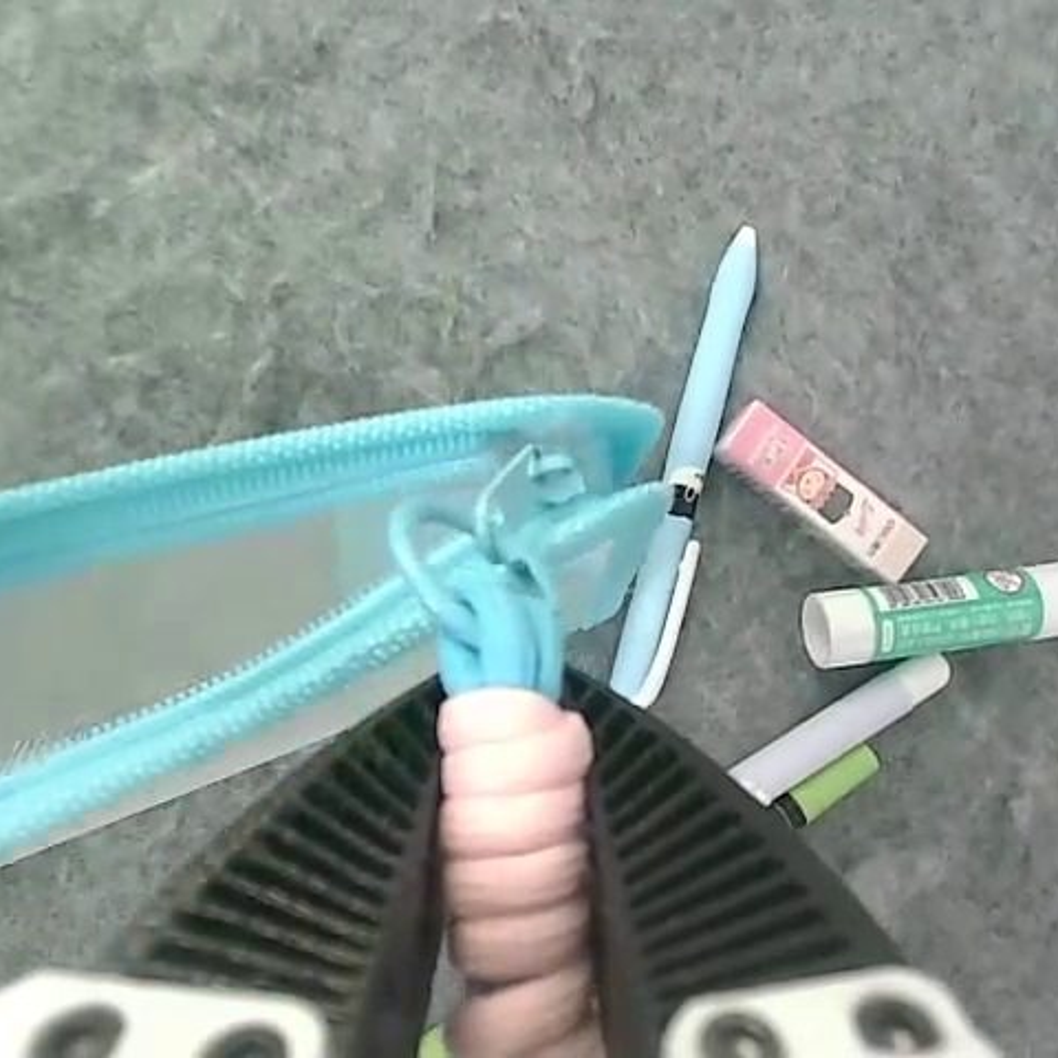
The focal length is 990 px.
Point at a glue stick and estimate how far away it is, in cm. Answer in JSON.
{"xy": [854, 627], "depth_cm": 25.2}
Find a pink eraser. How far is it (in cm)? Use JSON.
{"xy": [765, 450], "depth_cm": 25.4}
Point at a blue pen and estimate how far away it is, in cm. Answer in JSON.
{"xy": [668, 571], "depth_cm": 25.6}
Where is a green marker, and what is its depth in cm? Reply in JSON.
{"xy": [821, 792], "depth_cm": 25.6}
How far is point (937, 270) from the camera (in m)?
0.28
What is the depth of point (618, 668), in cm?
25.4
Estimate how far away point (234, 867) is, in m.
0.09
